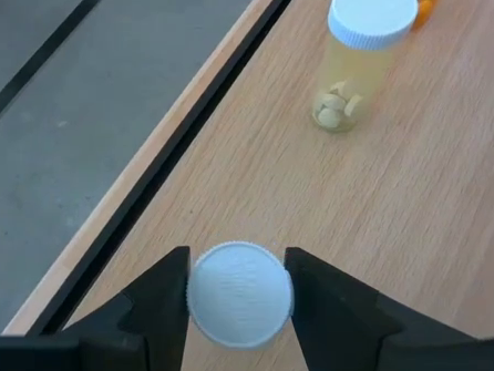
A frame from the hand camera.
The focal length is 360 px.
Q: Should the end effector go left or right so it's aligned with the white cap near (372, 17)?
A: I'd say right.
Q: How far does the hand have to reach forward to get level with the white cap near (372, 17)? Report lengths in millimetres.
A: The white cap near (372, 17) is 28 millimetres ahead.
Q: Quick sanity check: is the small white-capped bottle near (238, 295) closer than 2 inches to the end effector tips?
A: yes
